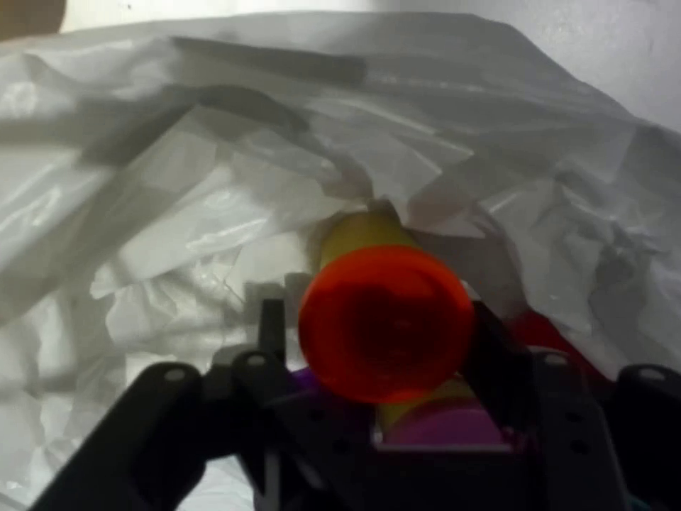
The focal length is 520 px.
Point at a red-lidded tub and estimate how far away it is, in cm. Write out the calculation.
Position in the image: (381, 309)
Opposite edges: (317, 376), (434, 257)
Size in the image = sqrt((434 - 317)**2 + (376 - 257)**2) = 167 px
Physical size ~ 4.8 cm
Depth = focal length * physical size / size in the image = 520 * 4.8 / 167 = 14.9 cm
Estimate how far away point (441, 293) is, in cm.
14.5
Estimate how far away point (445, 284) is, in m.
0.144
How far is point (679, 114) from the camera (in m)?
0.182
